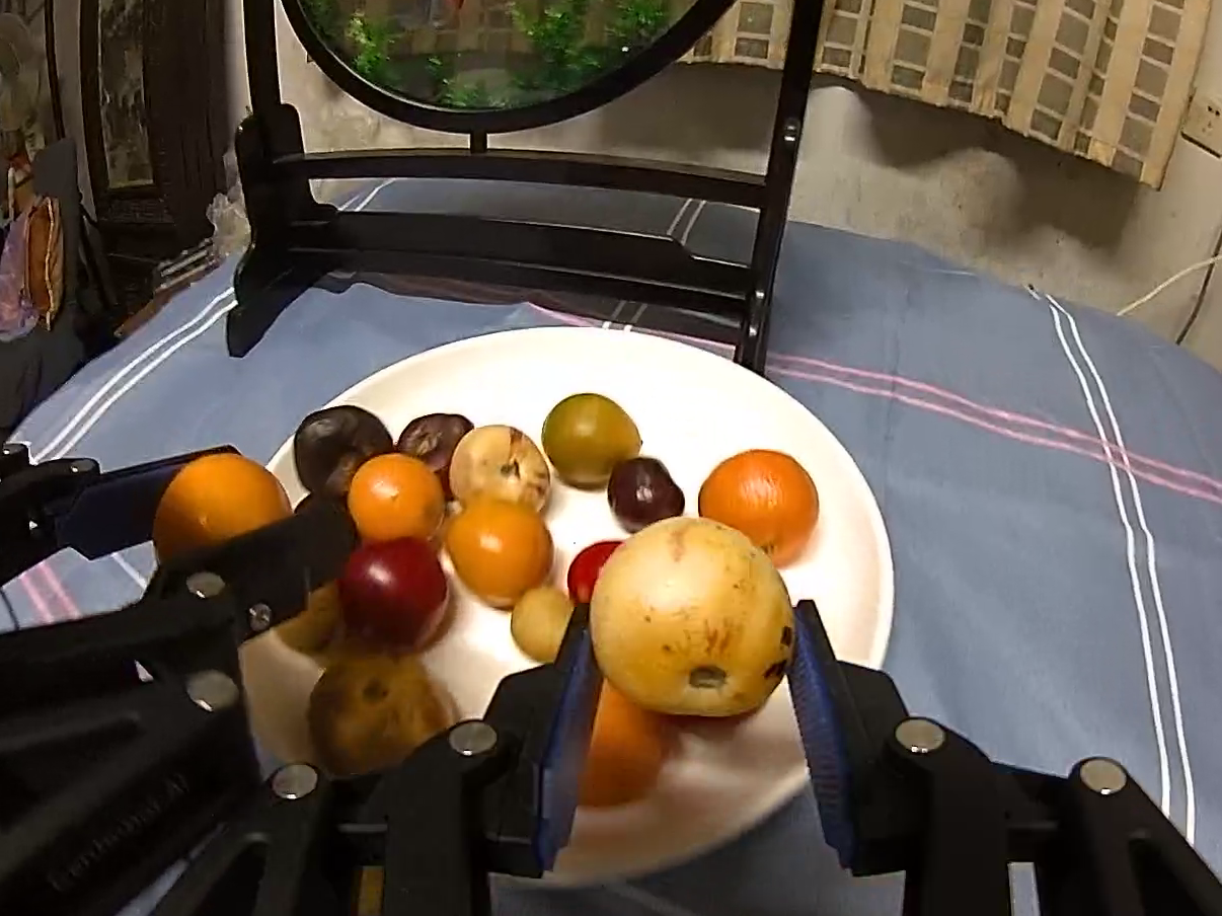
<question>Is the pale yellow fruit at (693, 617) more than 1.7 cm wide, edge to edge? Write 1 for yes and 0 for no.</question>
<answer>1</answer>
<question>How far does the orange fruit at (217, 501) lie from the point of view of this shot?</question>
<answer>9.9 cm.</answer>
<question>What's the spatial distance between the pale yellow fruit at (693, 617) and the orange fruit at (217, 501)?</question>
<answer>9.9 cm.</answer>
